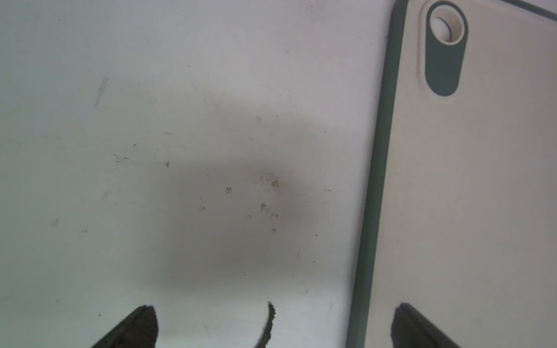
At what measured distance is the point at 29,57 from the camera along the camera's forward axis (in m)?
0.131

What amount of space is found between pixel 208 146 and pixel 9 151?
0.324 feet

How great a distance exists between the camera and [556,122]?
0.181m

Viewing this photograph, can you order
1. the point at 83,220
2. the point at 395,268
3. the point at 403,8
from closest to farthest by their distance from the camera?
the point at 83,220, the point at 395,268, the point at 403,8

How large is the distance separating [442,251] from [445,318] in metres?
0.037

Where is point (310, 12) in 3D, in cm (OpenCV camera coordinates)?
(2.1, -9.8, 16.1)

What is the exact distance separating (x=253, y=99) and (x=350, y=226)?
0.092 metres

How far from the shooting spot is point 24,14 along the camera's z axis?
0.133 meters

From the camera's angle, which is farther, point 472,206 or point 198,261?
point 472,206

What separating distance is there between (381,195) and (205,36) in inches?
5.50

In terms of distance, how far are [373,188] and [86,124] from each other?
166 millimetres

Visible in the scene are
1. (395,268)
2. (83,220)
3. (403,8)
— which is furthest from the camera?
(403,8)

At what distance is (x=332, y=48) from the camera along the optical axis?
0.526 feet

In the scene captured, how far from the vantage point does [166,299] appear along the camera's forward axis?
0.418 feet

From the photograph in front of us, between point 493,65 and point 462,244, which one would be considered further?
point 493,65

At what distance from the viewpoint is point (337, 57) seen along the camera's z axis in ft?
0.526

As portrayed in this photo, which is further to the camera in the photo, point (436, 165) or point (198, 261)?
point (436, 165)

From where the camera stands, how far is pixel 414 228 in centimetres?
15.2

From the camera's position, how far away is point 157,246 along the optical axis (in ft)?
0.426

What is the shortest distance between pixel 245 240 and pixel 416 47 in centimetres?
16.4

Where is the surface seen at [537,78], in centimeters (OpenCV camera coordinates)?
(19.0, -6.6, 18.3)

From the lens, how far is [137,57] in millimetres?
140

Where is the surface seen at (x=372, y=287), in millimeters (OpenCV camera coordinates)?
(54, 62, 143)
